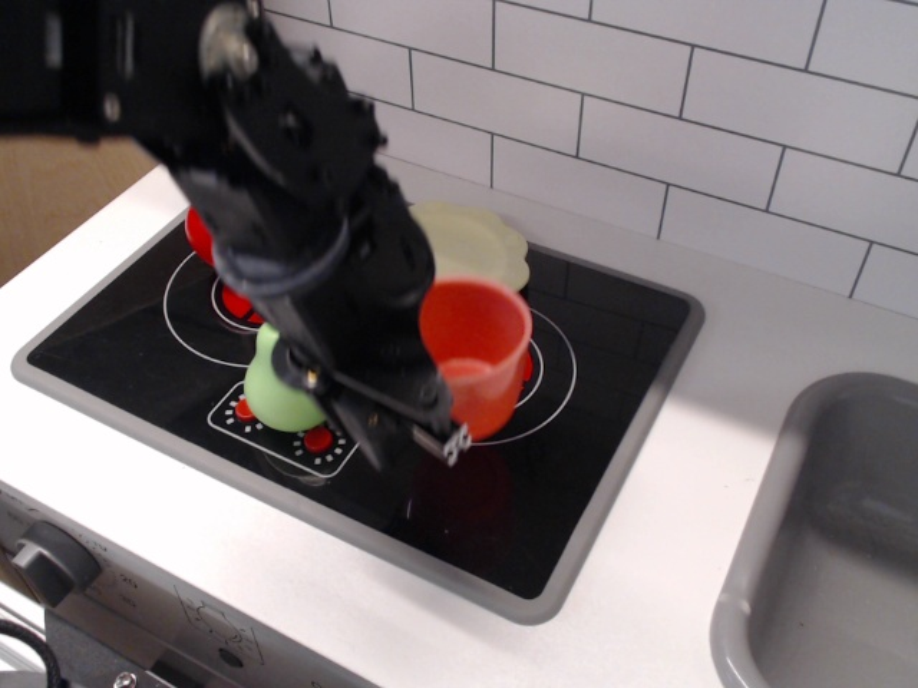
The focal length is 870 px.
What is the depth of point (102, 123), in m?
0.160
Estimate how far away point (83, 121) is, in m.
0.160
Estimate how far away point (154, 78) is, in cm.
16.6
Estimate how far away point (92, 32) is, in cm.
15.6
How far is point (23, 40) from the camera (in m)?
0.147
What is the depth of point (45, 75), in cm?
15.2
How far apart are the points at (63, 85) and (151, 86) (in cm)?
1.6
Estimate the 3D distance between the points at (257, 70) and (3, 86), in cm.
5.3
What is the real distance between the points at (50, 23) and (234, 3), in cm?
4.1
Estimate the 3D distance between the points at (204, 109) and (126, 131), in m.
0.020
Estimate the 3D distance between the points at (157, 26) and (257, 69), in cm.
2.5
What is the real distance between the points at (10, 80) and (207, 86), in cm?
4.0
